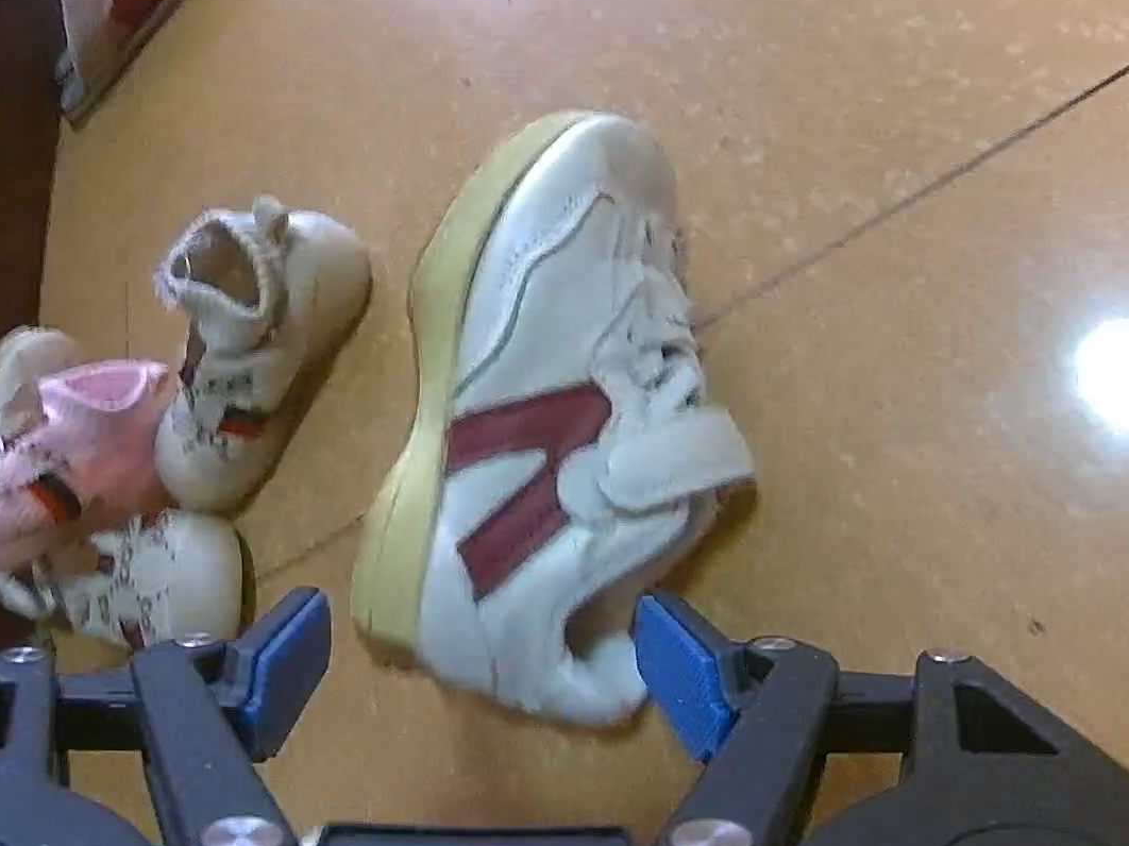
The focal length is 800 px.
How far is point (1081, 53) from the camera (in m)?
0.157
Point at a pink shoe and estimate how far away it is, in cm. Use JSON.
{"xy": [57, 483], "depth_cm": 28.8}
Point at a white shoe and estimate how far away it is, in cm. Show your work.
Location: (566, 459)
Edges: (518, 706), (632, 122)
Apparent size = √((632 - 518)² + (706 - 122)²) = 595 px
Physical size ≈ 12.9 cm
Distance = focal length · physical size / apparent size = 800 · 12.9 / 595 = 17.3 cm
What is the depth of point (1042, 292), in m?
0.159
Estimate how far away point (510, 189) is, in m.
0.157
